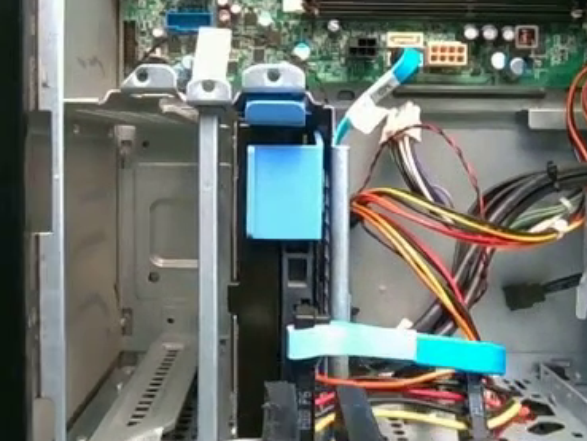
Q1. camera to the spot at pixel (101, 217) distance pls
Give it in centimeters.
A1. 29.5

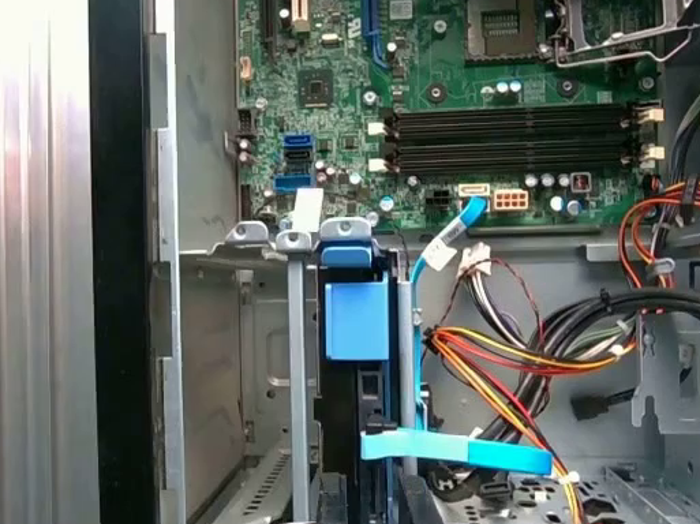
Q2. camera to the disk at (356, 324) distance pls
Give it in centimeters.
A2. 18.2

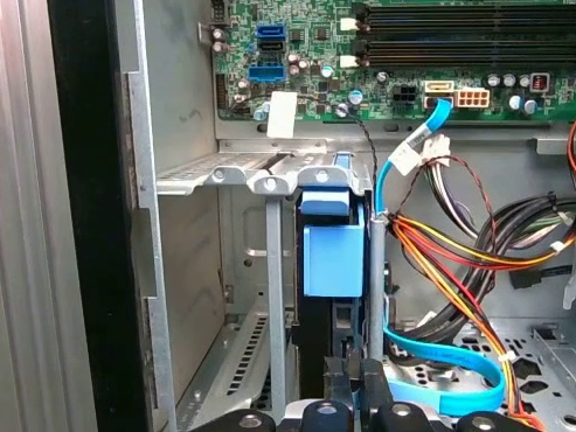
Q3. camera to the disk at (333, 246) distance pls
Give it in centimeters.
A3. 16.5

